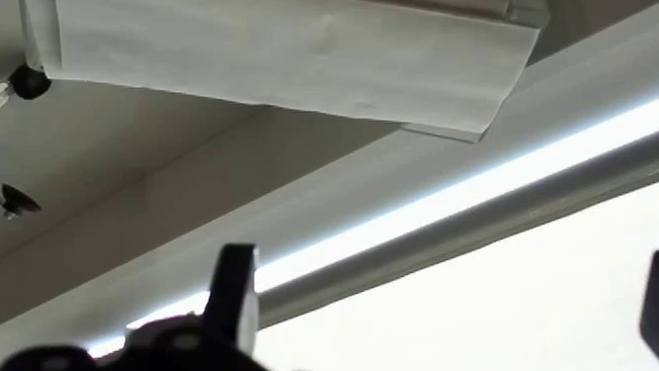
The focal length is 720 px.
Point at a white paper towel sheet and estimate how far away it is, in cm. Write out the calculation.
Pixel: (165, 30)
Edges: (58, 16), (517, 77)
Apparent span = sqrt((517 - 58)^2 + (77 - 16)^2) = 463 px
True span: about 23.5 cm
Distance from the camera = focal length * true span / apparent span = 720 * 23.5 / 463 = 36.5 cm
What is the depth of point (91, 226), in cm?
76.5
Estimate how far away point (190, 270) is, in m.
0.71
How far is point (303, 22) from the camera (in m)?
0.36
